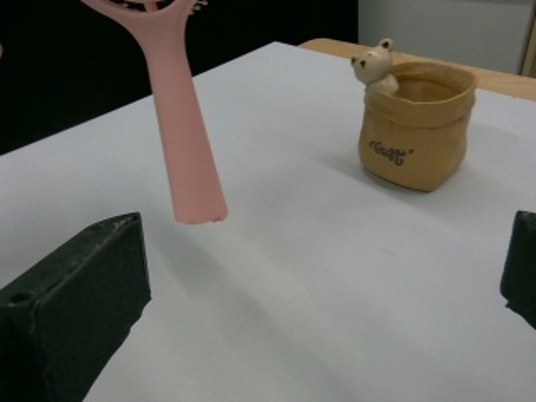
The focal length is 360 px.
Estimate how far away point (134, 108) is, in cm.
51.0
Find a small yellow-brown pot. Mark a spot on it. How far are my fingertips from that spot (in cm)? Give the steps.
Where the fingertips would meet: at (319, 228), depth ≈ 11.2 cm
Small yellow-brown pot: at (416, 121), depth ≈ 24.7 cm
Forward = object depth − fingertip depth = 24.7 − 11.2 = 13.5 cm
Right of the fingertips ≈ 7.7 cm
Down from the fingertips ≈ -6.3 cm
Straight-line distance = √(forward² + right² + down²) = √(13.5² + 7.7² + (-6.3)²) = 16.8 cm
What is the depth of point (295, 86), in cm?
48.1
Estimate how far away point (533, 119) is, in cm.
33.6
